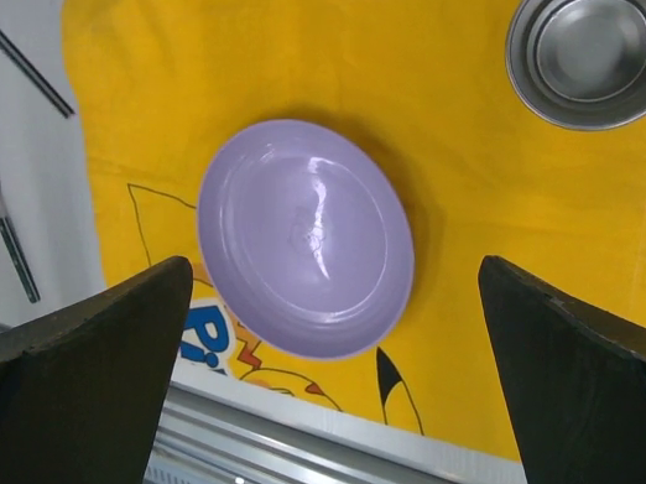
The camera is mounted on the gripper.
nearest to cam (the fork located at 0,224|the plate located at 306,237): The plate
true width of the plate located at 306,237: 7.8 inches
